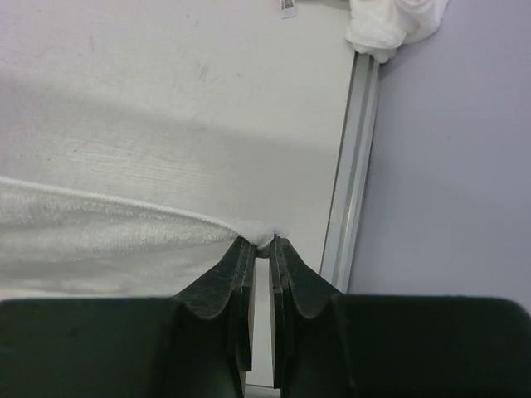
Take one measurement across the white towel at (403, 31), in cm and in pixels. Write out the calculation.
Real span ≈ 12.8 cm
Edges: (347, 31), (434, 31)
Apparent span = 434 - 347 = 87 px
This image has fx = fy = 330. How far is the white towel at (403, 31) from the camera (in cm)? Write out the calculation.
Depth = focal length * real span / apparent span = 330 * 12.8 / 87 = 48.6 cm
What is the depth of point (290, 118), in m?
0.508
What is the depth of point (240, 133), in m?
0.495
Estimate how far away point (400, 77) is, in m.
0.516
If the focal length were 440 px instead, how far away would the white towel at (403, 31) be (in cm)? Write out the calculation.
Depth = focal length * real span / apparent span = 440 * 12.8 / 87 = 64.7 cm
